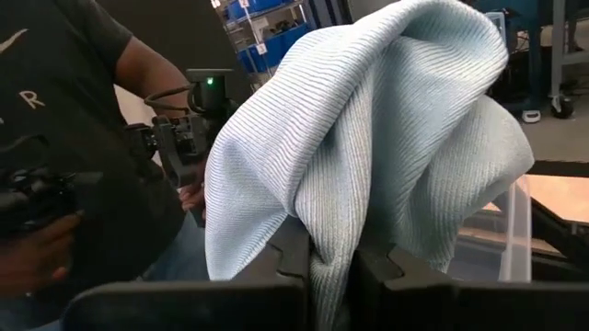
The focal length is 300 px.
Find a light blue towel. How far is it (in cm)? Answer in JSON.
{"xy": [369, 145], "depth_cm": 8.5}
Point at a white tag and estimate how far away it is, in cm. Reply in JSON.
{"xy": [260, 46], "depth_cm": 326.0}
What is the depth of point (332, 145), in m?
0.087
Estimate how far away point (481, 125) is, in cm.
9.9
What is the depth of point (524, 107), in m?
1.955
